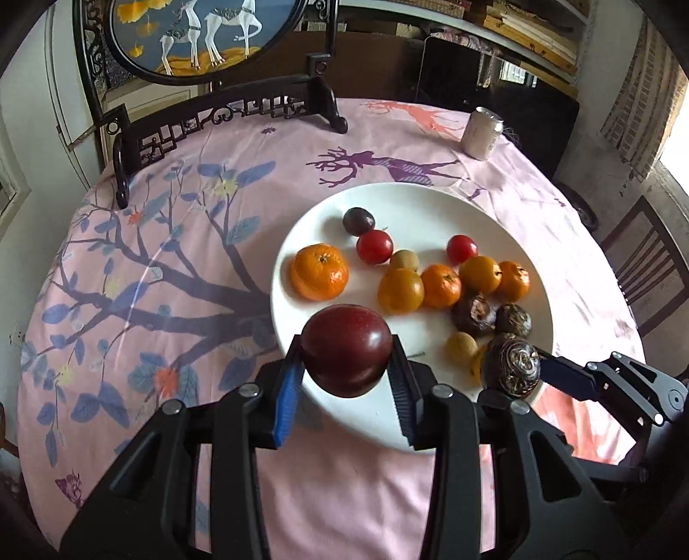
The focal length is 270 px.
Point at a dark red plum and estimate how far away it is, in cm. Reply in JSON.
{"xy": [345, 348], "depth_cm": 9.4}
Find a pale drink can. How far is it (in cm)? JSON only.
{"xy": [482, 132], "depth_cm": 36.5}
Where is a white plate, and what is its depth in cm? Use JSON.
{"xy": [430, 202], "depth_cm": 27.3}
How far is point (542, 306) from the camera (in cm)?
20.3
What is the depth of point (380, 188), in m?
0.26
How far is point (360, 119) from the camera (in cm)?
44.5
